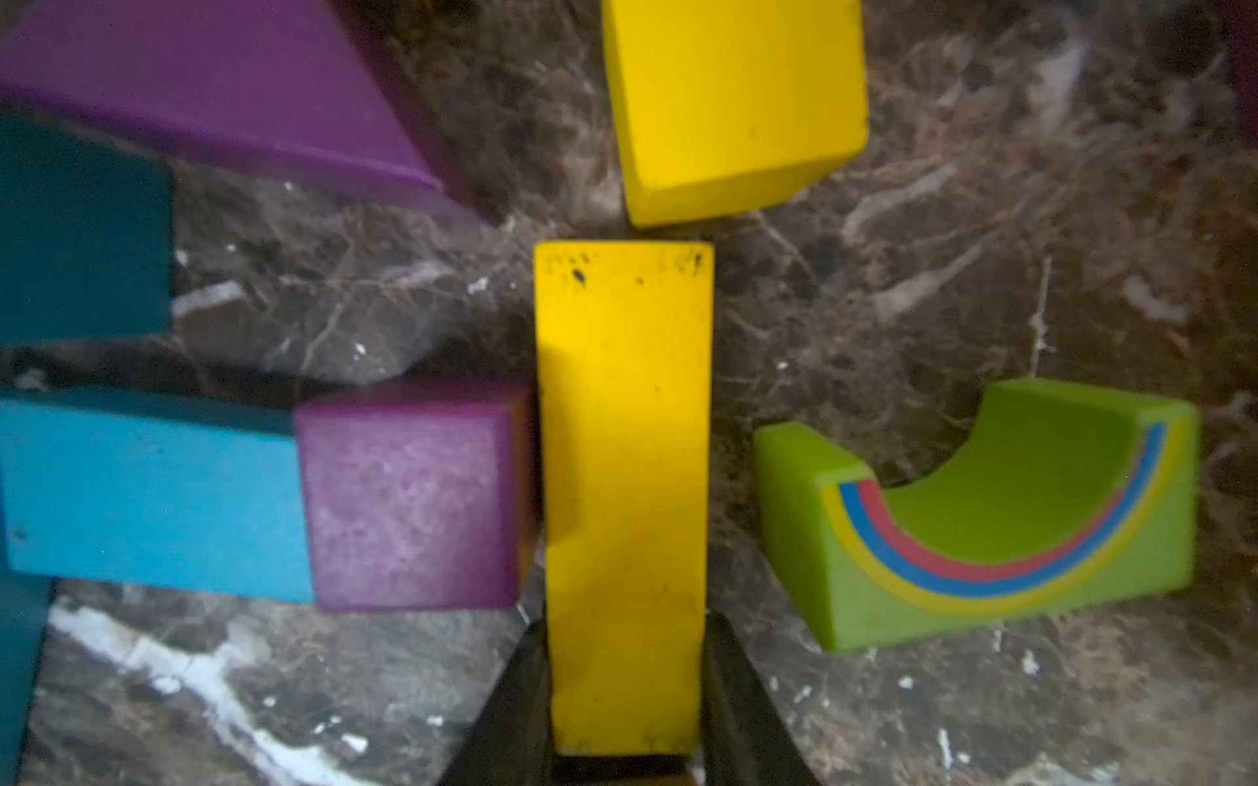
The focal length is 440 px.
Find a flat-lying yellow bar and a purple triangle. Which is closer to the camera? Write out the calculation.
Flat-lying yellow bar: pixel (623, 443), depth: about 7.6 cm
Purple triangle: pixel (204, 89), depth: about 5.2 cm
Depths: 5.2 < 7.6
Closer to the camera: purple triangle
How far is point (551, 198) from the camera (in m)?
0.08
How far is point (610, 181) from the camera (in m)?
0.08
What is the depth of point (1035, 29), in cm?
8.1
